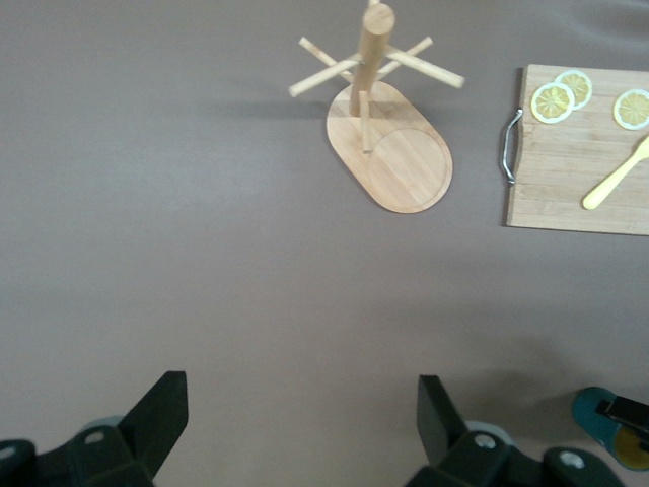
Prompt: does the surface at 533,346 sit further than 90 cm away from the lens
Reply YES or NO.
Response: NO

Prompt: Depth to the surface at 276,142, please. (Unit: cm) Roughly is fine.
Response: 60 cm

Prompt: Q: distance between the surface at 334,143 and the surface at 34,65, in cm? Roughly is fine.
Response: 47 cm

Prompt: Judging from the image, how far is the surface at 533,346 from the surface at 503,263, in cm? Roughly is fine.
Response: 15 cm

